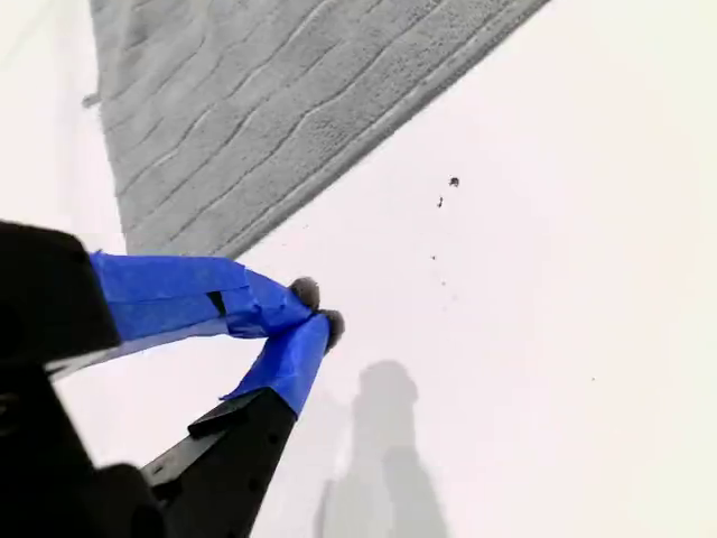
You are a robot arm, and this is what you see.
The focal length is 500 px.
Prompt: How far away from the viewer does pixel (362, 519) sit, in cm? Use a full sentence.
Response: Pixel (362, 519) is at a depth of 16.9 centimeters.

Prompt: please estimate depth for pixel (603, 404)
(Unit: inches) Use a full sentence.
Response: Along the camera's viewing axis, pixel (603, 404) is 5.4 inches out.

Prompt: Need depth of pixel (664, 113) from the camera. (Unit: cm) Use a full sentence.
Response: Pixel (664, 113) sits 14.2 centimeters from the camera.

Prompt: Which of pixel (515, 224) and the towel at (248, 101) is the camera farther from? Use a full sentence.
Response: As for pixel (515, 224) and the towel at (248, 101), the farther away is the towel at (248, 101).

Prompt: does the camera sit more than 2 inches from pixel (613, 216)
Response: yep

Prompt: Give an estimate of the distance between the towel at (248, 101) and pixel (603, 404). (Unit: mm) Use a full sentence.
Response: The distance from the towel at (248, 101) to pixel (603, 404) is 204 millimeters.

